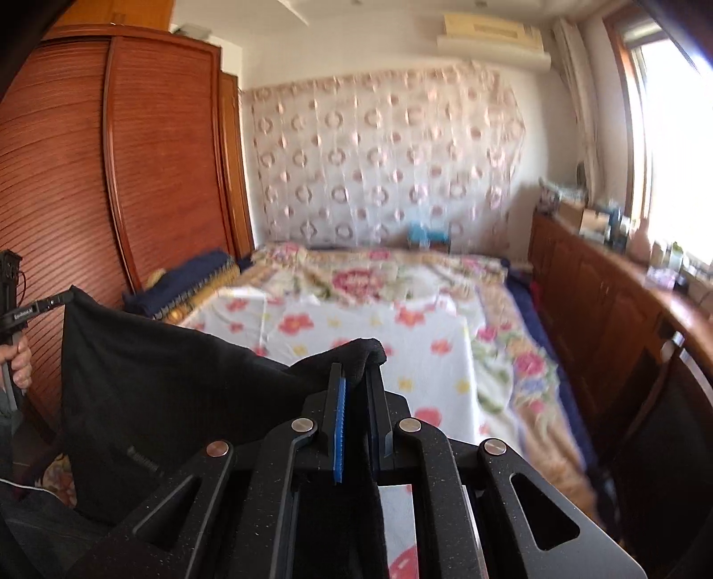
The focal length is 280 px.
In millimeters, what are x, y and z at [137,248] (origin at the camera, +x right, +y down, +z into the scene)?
(-860, -221, 835)

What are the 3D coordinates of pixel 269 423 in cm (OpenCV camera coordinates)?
(-4.9, 6.8, 14.4)

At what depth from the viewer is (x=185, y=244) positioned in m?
1.114

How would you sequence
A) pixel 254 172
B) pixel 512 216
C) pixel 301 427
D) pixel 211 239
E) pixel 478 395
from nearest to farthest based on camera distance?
pixel 301 427 → pixel 478 395 → pixel 211 239 → pixel 512 216 → pixel 254 172

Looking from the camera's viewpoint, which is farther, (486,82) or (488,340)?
(486,82)

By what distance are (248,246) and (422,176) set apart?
5.386 feet

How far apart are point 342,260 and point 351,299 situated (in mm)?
435

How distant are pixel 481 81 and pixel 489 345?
1896 mm

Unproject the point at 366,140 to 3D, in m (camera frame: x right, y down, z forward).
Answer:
(0.077, -1.230, 1.829)

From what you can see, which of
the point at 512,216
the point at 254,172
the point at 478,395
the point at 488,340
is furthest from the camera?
the point at 254,172

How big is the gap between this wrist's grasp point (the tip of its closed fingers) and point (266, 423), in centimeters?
6.3

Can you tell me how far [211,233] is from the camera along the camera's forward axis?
128.3 centimetres

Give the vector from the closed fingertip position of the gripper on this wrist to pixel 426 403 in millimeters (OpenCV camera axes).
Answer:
(92, 94, 215)

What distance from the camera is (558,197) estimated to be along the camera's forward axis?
1400mm

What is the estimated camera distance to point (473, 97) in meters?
1.456

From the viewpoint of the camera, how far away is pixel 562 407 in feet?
1.785

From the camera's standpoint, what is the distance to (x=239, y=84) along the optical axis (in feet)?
5.695

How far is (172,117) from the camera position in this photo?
0.828 m

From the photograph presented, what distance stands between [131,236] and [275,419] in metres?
1.098

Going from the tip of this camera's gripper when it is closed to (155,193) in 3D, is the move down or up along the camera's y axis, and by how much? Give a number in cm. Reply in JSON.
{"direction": "up", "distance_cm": 50.4}

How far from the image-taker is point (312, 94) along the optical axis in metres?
1.711

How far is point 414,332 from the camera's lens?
1.594 feet

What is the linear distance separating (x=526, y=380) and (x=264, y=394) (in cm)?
75.6

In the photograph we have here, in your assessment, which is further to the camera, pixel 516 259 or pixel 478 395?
pixel 516 259

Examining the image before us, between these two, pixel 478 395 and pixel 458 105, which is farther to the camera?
pixel 458 105

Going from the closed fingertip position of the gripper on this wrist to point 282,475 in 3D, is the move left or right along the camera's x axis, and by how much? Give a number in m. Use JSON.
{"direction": "left", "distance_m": 0.018}

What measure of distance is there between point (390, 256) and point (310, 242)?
1050 millimetres
